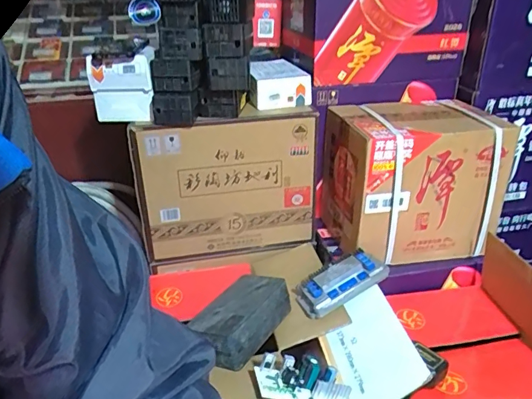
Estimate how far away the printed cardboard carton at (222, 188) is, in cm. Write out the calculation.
Opposite edges: (134, 186), (314, 186)
Real span ≈ 38.9 cm
Span in pixels = 314 − 134 = 180 px
Focal length ≈ 450 px
Distance = focal length × real span ÷ span in pixels = 450 × 38.9 ÷ 180 = 97.2 cm
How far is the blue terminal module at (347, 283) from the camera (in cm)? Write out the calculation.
Opposite edges: (300, 305), (377, 259)
Real span ≈ 17.3 cm
Span in pixels = √((377 − 300)² + (305 − 259)²) = 90 px
Distance = focal length × real span ÷ span in pixels = 450 × 17.3 ÷ 90 = 86.5 cm
